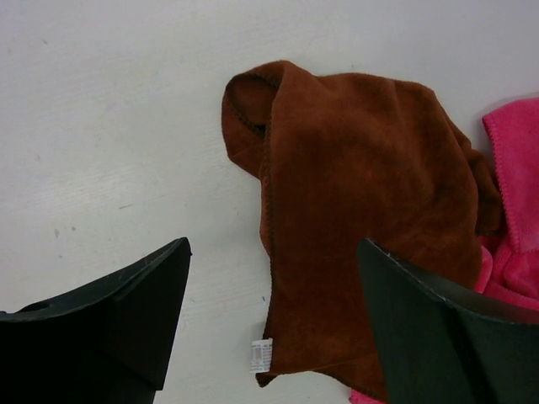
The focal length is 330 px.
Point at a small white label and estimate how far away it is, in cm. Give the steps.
Location: (261, 348)
Opposite edges: (260, 372), (262, 340)
Apparent span = sqrt((262 - 260)^2 + (372 - 340)^2) = 32 px
Physical span ≈ 2.4 cm
Depth = focal length * physical span / apparent span = 330 * 2.4 / 32 = 24.8 cm
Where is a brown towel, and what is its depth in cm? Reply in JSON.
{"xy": [358, 156], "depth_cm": 23.1}
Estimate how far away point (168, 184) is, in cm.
27.7
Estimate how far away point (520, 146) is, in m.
0.255
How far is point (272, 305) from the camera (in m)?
0.273
